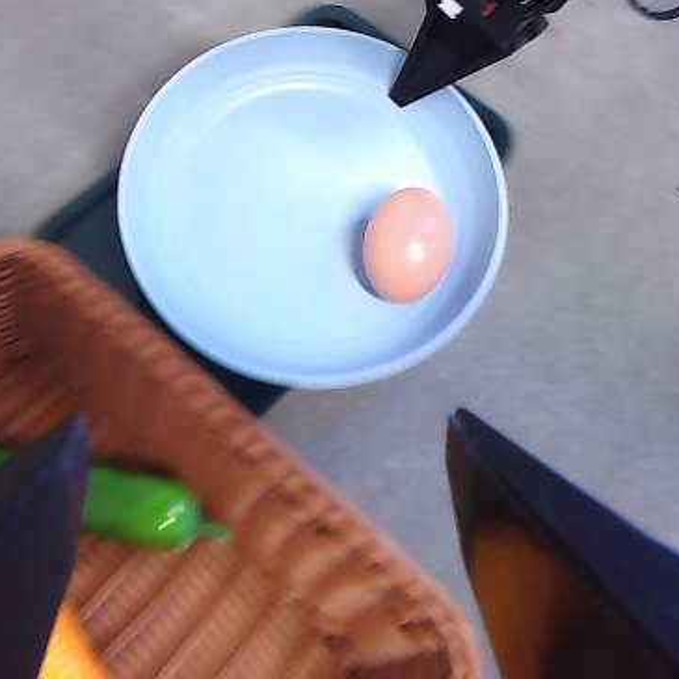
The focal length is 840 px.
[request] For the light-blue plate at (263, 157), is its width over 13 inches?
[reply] no
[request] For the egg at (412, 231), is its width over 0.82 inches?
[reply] yes
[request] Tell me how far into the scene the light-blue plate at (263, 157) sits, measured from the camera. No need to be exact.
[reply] The light-blue plate at (263, 157) sits 20 inches from the camera.
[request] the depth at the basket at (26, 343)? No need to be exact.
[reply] The basket at (26, 343) appears at a camera distance of 17 inches.
